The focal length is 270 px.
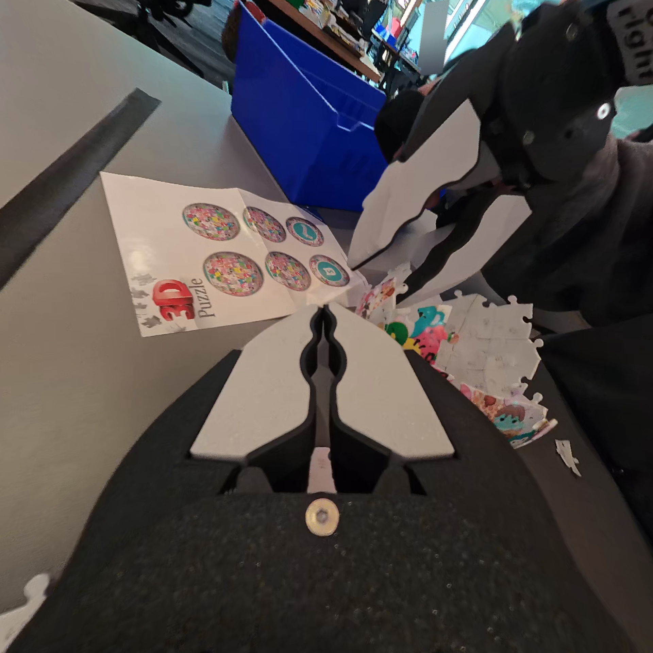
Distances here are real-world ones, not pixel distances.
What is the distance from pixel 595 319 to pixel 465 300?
0.845 ft

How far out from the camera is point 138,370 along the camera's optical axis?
5.72 inches

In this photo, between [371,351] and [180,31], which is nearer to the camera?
[371,351]

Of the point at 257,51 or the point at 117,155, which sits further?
the point at 257,51

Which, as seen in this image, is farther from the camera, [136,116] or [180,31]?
[180,31]

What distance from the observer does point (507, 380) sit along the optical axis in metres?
0.182

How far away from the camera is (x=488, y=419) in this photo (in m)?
0.071

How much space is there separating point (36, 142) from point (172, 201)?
0.087m

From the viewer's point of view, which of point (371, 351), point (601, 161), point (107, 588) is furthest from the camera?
point (601, 161)

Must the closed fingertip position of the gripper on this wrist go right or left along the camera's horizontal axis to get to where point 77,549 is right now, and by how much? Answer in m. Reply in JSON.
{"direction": "left", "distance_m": 0.043}

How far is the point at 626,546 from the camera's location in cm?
26.9

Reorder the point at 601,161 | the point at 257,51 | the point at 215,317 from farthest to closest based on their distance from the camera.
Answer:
the point at 257,51
the point at 601,161
the point at 215,317

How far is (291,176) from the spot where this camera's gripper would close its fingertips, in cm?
23.0

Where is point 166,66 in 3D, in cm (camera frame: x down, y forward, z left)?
(-33.7, 35.5, 20.8)

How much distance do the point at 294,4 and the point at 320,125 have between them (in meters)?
1.319

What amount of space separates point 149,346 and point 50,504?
0.076 meters

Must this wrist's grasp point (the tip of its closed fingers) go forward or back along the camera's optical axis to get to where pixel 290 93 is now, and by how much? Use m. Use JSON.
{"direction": "forward", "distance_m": 0.130}

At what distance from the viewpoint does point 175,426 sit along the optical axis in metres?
0.069

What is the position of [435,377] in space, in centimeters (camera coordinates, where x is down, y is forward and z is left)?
(1.6, 8.4, -3.3)

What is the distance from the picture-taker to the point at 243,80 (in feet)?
1.088

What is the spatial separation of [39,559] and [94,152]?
0.856 feet

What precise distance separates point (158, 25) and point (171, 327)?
328.6 centimetres

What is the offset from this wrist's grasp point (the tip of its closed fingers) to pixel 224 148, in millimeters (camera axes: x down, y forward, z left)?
(-193, 170, 115)

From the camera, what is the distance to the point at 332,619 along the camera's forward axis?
0.038m

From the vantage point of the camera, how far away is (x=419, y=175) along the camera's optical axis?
13.4cm

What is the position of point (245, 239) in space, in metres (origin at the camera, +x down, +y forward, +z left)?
(-0.077, 0.242, 0.072)

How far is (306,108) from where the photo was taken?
26.2cm
